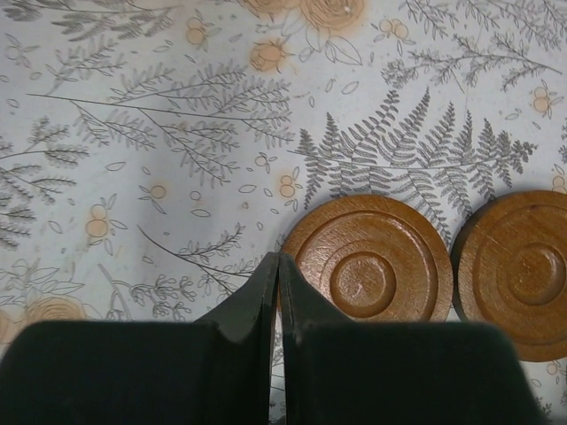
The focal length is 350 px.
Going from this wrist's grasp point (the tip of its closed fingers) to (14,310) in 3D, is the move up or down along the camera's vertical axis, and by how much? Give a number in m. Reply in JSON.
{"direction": "down", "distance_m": 0.037}

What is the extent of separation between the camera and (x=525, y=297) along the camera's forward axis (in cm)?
21.9

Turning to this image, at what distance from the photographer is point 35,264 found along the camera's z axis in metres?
0.203

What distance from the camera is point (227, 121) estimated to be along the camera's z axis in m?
0.210

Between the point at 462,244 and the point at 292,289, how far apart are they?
6.14 inches

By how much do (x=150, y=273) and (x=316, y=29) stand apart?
18.2 cm

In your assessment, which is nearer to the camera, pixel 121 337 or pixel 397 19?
pixel 121 337

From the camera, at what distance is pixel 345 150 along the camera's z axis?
0.707 ft

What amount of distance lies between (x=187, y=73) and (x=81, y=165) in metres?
0.084

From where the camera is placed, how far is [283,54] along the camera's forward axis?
212 mm

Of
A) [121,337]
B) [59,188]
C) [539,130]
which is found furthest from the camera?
[539,130]

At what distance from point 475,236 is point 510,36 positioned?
0.134 metres

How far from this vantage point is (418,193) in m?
0.219

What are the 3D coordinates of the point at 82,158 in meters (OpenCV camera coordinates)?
(-0.121, -0.035, 0.204)

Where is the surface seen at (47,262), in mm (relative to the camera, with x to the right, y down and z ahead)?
(-142, 27, 203)

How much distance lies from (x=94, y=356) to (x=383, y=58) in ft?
0.757

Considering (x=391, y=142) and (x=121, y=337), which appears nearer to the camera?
(x=121, y=337)

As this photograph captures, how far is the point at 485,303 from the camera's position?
0.214 m

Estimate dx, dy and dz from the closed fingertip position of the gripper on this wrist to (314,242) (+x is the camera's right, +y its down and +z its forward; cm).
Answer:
(2.1, -0.4, 5.6)

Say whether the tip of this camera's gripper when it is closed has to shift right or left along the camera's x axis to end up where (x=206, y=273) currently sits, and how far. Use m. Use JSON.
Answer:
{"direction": "left", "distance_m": 0.044}

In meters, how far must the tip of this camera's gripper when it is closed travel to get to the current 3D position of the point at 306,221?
0.059

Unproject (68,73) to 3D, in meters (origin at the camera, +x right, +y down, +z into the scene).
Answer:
(-0.129, -0.085, 0.202)

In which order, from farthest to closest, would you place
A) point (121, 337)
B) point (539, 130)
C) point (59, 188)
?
point (539, 130) → point (59, 188) → point (121, 337)

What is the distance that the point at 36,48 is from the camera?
20.1cm

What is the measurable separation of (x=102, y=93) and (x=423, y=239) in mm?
212

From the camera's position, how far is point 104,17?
203 mm
